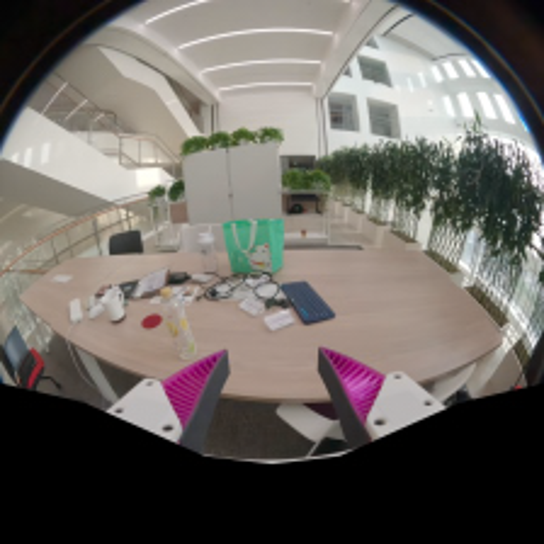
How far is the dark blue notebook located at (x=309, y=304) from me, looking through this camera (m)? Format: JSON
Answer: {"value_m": 0.76}
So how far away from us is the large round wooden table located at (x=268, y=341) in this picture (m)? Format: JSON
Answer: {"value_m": 0.62}
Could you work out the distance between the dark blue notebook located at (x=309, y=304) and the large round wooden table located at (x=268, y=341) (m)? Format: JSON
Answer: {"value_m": 0.22}
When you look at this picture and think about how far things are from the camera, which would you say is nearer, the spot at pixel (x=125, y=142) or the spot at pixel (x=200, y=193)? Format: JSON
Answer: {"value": "spot at pixel (x=200, y=193)"}
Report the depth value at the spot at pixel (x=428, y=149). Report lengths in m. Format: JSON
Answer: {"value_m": 1.79}
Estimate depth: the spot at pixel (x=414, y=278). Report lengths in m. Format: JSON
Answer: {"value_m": 0.90}
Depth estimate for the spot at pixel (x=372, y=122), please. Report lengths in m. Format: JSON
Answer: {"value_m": 4.98}
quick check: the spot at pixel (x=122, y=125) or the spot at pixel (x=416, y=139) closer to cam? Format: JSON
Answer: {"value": "spot at pixel (x=416, y=139)"}
